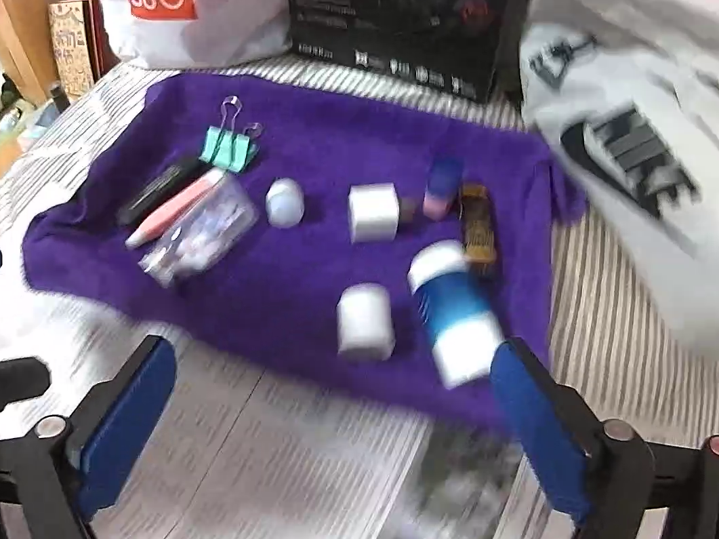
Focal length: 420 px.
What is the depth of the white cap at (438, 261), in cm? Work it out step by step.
Physical size ≈ 3.6 cm
Opposite edges: (408, 274), (464, 251)
Size in pixels = √((464 - 408)² + (274 - 251)²) = 61 px
Depth = focal length · physical size / size in pixels = 420 · 3.6 / 61 = 24.8 cm
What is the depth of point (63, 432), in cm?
6.5
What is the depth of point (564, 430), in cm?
7.0
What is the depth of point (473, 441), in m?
0.20
